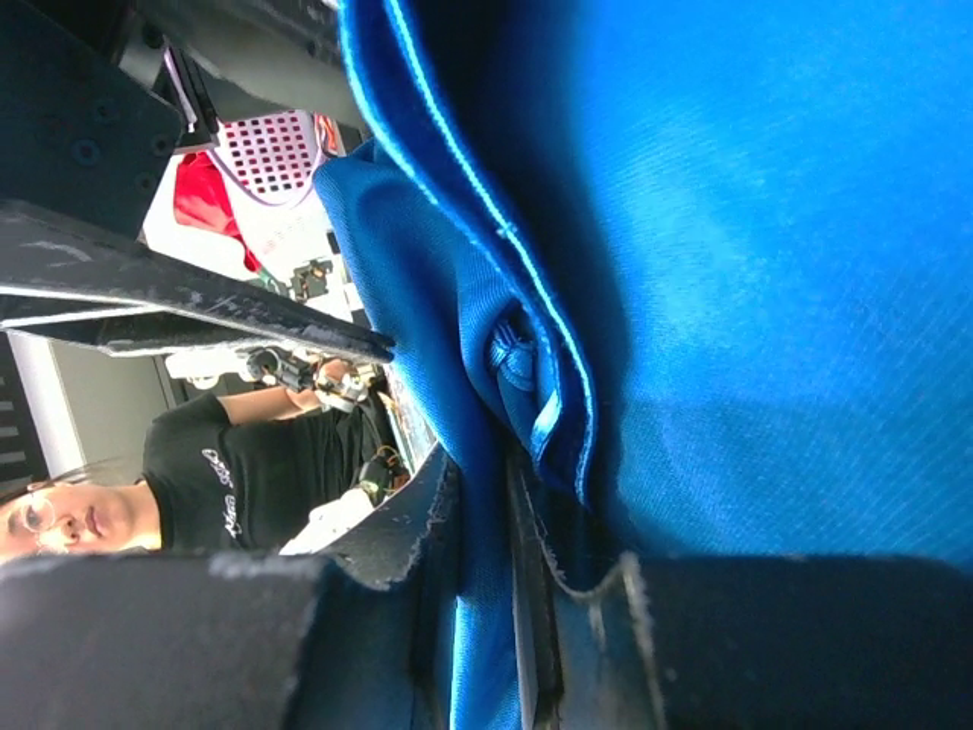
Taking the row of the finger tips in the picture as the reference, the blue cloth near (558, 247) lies above it.
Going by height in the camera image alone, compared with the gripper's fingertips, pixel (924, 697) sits lower.
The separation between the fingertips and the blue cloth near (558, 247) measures 7.0 cm.
